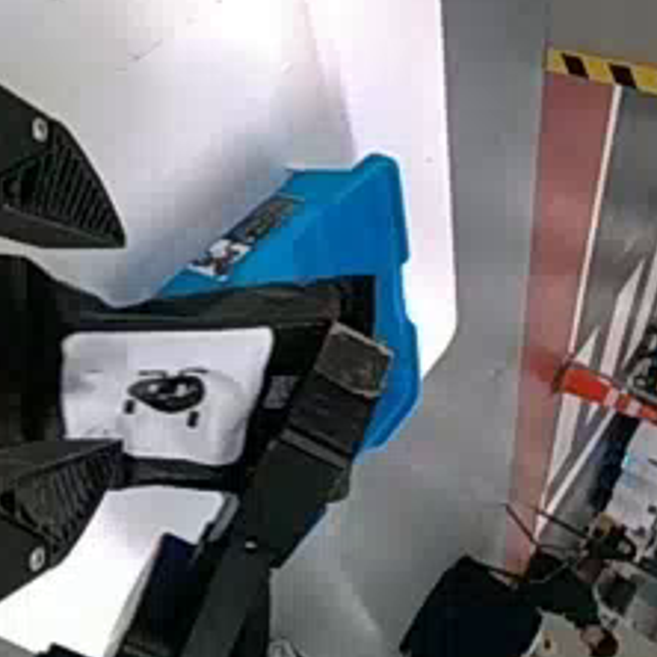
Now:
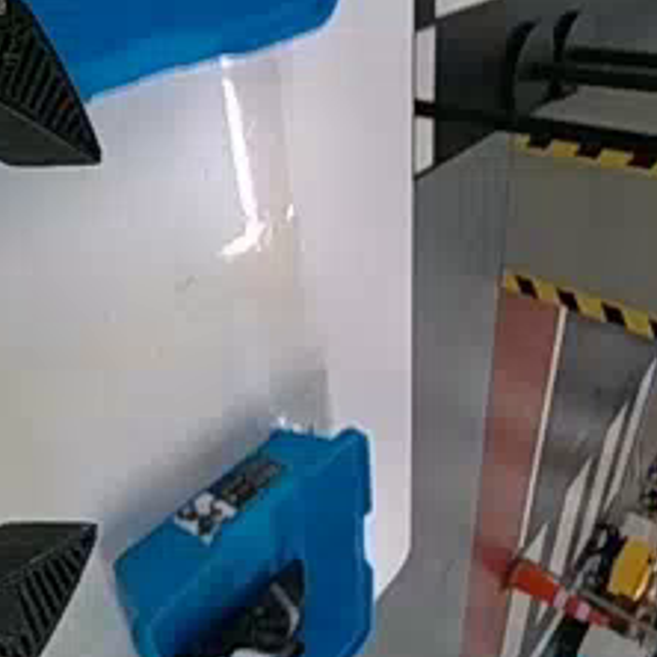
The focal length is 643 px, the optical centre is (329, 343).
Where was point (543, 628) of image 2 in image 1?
[593, 428]
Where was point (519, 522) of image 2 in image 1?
[569, 329]
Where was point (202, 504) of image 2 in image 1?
[218, 250]
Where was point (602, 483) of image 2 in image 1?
[654, 288]
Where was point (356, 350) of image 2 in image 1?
[379, 79]
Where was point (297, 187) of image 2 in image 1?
out of view
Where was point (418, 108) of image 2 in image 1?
out of view
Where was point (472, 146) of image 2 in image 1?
out of view
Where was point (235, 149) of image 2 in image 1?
out of view
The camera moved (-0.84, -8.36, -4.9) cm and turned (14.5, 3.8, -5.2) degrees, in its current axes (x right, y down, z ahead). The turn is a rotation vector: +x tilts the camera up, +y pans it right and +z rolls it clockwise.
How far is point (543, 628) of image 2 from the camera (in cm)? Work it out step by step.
Same point in image 1: (593, 428)
Lens distortion: small
With the camera's turn undone = (593, 428) rotated by (-14.5, -3.8, 5.2) degrees = (545, 622)
Shift in y = 622 - 628 = -6 px, too small to triangulate
Depth ~ 680.0 cm
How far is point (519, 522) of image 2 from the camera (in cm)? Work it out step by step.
Same point in image 1: (569, 329)
Lens distortion: small
With the camera's turn undone = (569, 329) rotated by (-14.5, -3.8, 5.2) degrees = (521, 513)
Shift in y = 513 - 522 = -9 px, too small to triangulate
Depth ~ 461.5 cm
